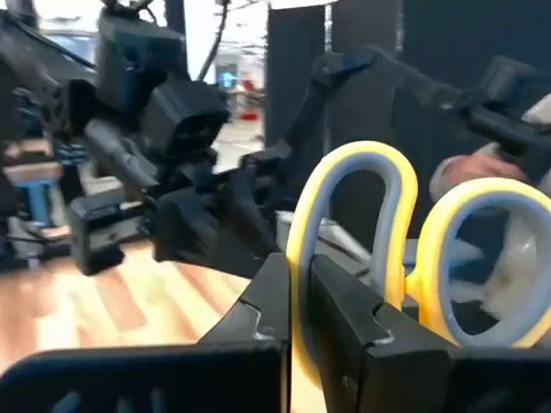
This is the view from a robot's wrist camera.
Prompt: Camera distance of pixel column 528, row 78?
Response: Around 57.6cm.

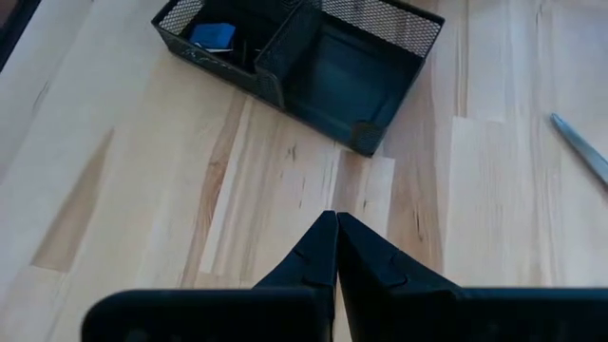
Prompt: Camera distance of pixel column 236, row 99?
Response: Around 26.5cm.

